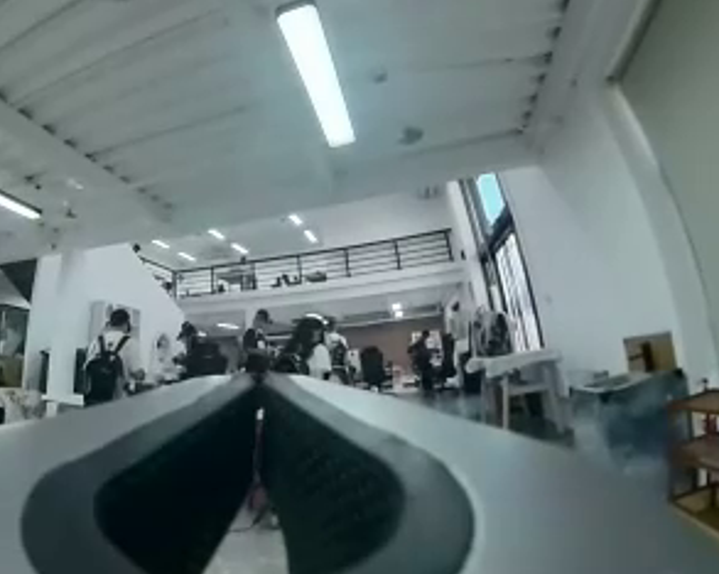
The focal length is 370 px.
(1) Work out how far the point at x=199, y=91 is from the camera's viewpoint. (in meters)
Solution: It's 1.986 m away.
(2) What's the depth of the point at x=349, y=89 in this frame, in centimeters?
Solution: That's 228.8 cm.
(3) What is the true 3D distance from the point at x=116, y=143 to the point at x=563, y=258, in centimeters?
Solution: About 392.4 cm apart.
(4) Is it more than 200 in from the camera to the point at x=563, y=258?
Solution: No.
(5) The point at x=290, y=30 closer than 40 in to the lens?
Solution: No.
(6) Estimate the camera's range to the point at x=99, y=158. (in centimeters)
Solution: Depth: 243.5 cm.
